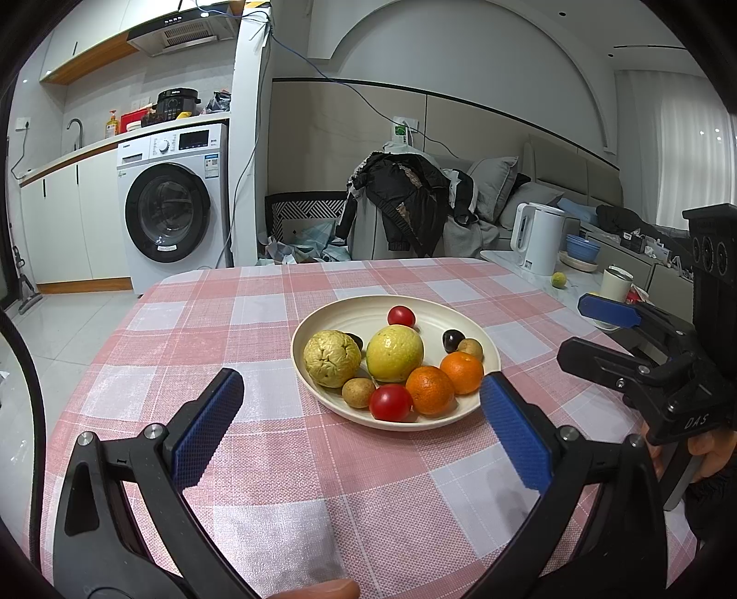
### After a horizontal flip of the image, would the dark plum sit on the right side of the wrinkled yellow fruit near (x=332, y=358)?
No

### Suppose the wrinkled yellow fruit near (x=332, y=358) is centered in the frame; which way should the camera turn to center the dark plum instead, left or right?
Right

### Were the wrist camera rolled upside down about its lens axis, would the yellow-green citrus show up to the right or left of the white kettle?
Right

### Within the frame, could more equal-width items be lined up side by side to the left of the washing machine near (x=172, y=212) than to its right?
No

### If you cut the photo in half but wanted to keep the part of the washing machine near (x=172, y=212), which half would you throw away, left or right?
Right

